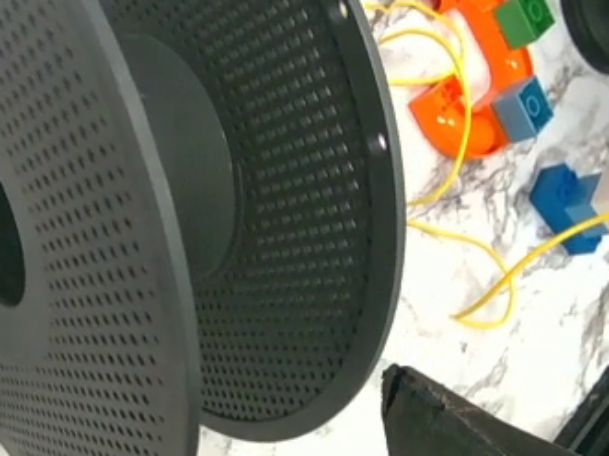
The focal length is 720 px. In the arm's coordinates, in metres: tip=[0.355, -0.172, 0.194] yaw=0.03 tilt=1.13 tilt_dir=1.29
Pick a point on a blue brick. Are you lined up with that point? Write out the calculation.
Blue brick: pixel (523, 109)
Going straight down, the gripper lands at: (176, 384)
Offset right in the picture ≈ 0.330 m
Offset up in the picture ≈ 0.185 m
Picture right, in the arm's axes = (cos(yaw), sin(yaw)) = (cos(0.03), sin(0.03)) = (1.000, 0.030)
Picture up, in the arm's axes = (-sin(yaw), cos(yaw)) = (-0.030, 1.000)
Move = offset right × picture right + offset up × picture up = 0.330 × (1.000, 0.030) + 0.185 × (-0.030, 1.000) = (0.324, 0.195) m
Goal = tip + move = (0.355, -0.172) + (0.324, 0.195) = (0.679, 0.023) m
Distance to move = √(0.324² + 0.195²) = 0.378 m
Lined up (within 0.02 m)? 0.378 ≥ 0.02, so no
